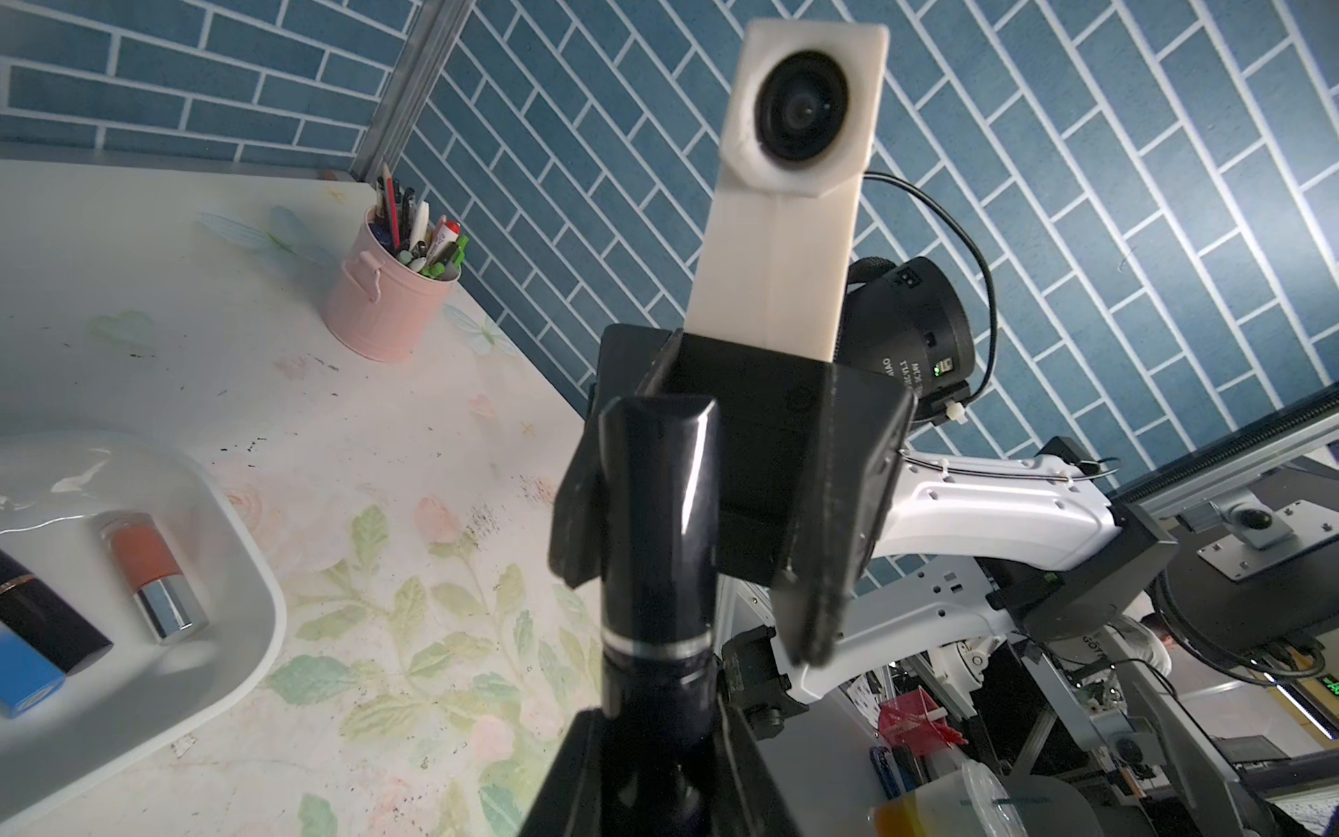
The physical length of the lipstick near (169, 605) comes to roughly 8 cm.
The distance between the lens and the lipstick near (169, 605) is 28 cm.
